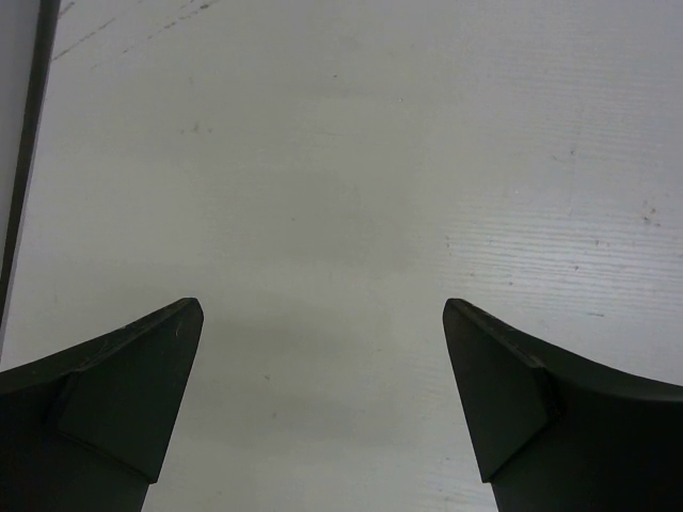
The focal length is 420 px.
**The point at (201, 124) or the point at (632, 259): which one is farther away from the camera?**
the point at (201, 124)

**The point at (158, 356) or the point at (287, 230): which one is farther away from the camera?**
the point at (287, 230)

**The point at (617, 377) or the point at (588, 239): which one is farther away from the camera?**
the point at (588, 239)

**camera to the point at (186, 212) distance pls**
approximately 28.6 cm

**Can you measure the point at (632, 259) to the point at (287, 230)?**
approximately 21.2 cm

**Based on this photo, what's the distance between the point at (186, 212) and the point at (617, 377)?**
approximately 26.6 cm

